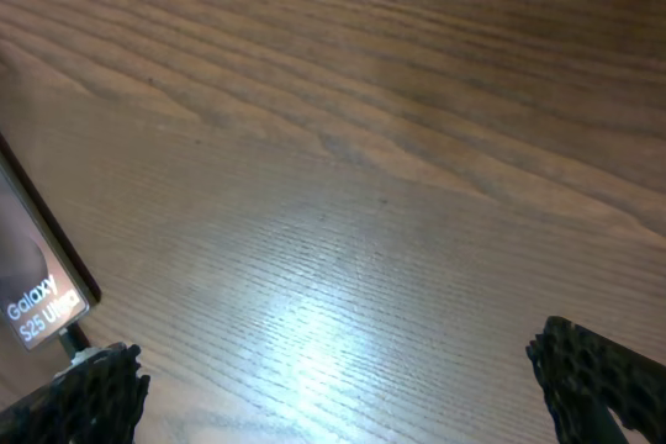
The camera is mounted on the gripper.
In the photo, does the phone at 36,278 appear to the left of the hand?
Yes
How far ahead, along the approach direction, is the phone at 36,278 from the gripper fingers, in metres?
0.174 m
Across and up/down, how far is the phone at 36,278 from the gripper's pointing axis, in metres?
Left: 0.212 m, then down: 0.089 m
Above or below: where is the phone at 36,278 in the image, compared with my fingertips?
Above
